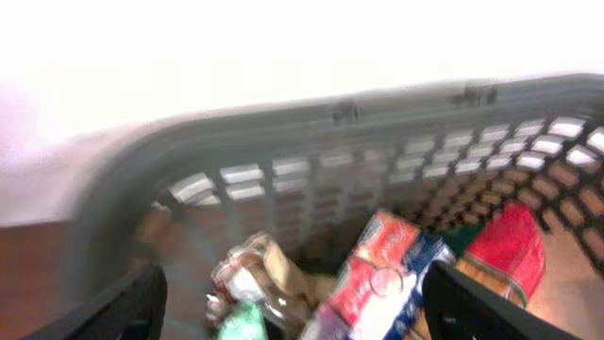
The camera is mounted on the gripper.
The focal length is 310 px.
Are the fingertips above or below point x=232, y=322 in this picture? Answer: Above
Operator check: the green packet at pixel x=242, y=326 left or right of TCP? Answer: Left
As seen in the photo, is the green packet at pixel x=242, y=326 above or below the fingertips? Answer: Below
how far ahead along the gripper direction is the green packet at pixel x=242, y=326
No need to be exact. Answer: 5 in
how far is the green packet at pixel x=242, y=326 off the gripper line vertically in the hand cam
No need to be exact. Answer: Down by 7 in
